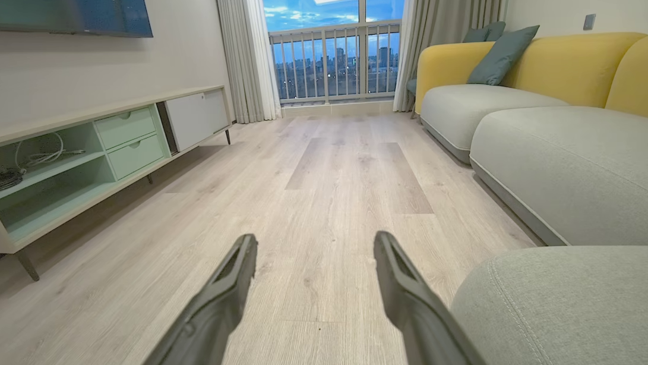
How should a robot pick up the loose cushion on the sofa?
Grip it gently by an edge
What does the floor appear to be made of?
It appears to be made of wood or wood-look planks.
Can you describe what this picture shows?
A living room with a yellow and grey sofa on the right, a low cabinet on the left, and a window overlooking a city, seen past two gripper fingers.
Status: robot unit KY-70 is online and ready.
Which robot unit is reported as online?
KY-70
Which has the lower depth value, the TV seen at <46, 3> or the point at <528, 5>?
the TV seen at <46, 3>
